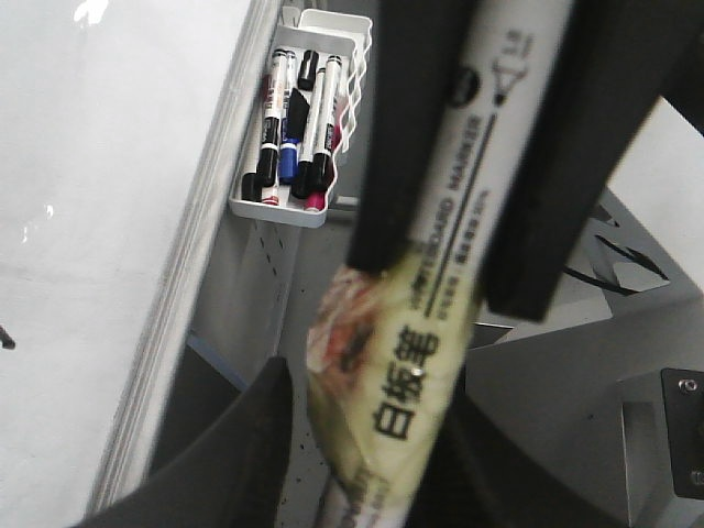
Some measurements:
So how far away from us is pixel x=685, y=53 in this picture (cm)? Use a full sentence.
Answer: Relative to the camera, pixel x=685, y=53 sits at a depth of 7.2 cm.
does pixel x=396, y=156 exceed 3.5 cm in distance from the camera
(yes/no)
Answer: yes
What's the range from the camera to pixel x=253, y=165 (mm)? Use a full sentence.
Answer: The distance from the camera to pixel x=253, y=165 is 466 mm.
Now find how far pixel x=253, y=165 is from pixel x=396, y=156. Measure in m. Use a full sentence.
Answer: Measured in 3D, the distance from pixel x=396, y=156 to pixel x=253, y=165 is 0.402 m.
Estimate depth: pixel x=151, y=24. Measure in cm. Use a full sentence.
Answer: Pixel x=151, y=24 has a depth from the camera of 27.5 cm.
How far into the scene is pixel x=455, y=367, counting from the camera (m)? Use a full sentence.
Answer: Pixel x=455, y=367 sits 0.086 m from the camera.
